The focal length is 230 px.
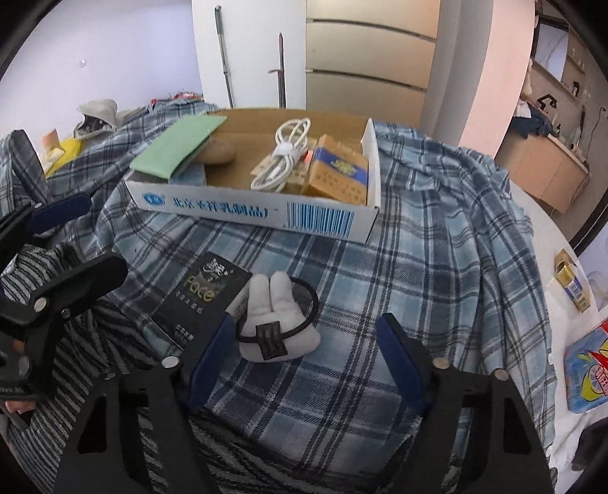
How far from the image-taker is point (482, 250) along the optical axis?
16.6 centimetres

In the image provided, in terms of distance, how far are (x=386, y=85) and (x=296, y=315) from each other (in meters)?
1.004

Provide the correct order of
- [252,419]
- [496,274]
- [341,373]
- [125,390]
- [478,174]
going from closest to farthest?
1. [125,390]
2. [252,419]
3. [341,373]
4. [496,274]
5. [478,174]

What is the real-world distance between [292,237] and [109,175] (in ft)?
0.895

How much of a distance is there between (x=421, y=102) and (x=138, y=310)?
3.583 feet

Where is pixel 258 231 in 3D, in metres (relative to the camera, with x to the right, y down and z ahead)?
(-0.038, -0.019, 0.194)

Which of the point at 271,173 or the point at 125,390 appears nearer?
the point at 125,390

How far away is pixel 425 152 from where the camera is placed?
0.266m

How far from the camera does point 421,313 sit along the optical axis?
0.149m

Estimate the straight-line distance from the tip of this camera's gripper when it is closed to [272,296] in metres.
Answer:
0.022

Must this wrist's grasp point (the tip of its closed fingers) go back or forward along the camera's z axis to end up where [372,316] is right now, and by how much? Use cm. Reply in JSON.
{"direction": "forward", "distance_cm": 2.0}

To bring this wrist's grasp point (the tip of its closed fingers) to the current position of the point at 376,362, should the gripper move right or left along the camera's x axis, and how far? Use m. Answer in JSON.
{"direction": "right", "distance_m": 0.045}

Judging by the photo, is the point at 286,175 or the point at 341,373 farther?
the point at 286,175

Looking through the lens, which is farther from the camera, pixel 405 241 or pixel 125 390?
pixel 405 241

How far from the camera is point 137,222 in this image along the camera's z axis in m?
0.198

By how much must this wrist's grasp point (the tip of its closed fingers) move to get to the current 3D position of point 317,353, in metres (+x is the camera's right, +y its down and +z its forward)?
(0.008, 0.024, 0.004)

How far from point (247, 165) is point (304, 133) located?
0.082m

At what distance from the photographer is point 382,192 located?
22.9cm

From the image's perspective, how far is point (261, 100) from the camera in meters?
1.375

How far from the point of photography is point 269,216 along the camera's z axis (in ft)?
0.590

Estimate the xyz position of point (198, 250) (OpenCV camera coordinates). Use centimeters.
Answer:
(-8.7, -0.3, 18.1)

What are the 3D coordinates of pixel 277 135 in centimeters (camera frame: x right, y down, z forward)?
(-2.6, -12.2, 21.8)

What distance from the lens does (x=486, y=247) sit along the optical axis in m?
0.169

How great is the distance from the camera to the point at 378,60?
0.653 metres

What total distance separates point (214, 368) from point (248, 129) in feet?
1.029

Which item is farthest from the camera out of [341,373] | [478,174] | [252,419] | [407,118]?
[407,118]

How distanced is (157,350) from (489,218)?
29.5 cm
